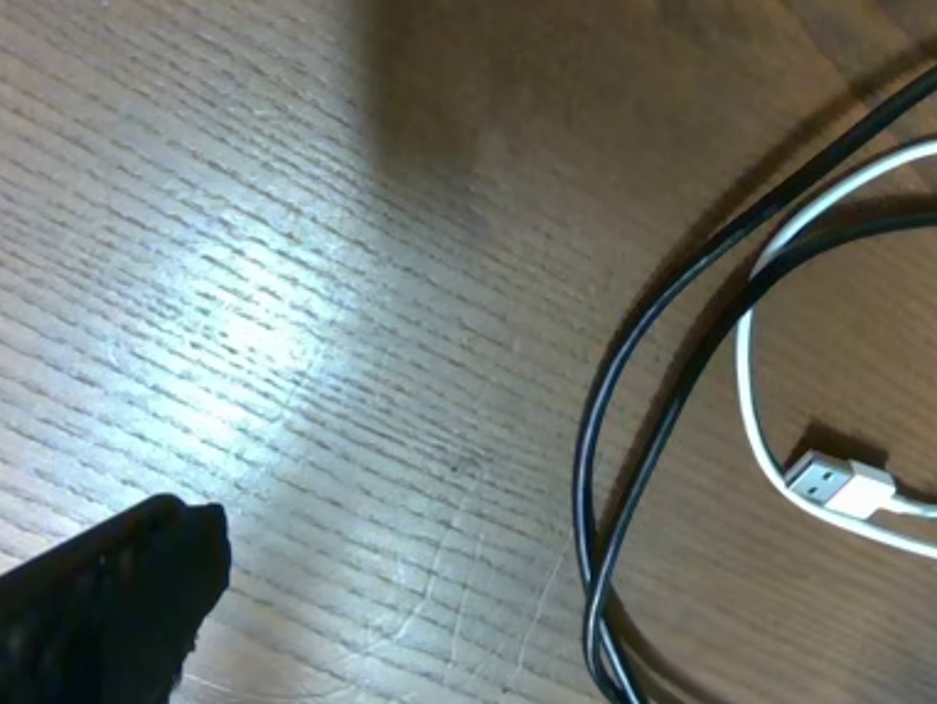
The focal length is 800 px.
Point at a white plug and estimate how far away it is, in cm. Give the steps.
Position in the image: (849, 486)
Edge pixels: (790, 467), (888, 500)
Span in pixels = √((888 − 790)² + (500 − 467)²) = 103 px
True span ≈ 2.8 cm
Depth = focal length × true span ÷ span in pixels = 800 × 2.8 ÷ 103 = 21.7 cm
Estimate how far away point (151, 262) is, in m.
0.166
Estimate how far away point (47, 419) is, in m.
0.172
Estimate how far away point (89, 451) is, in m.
0.176
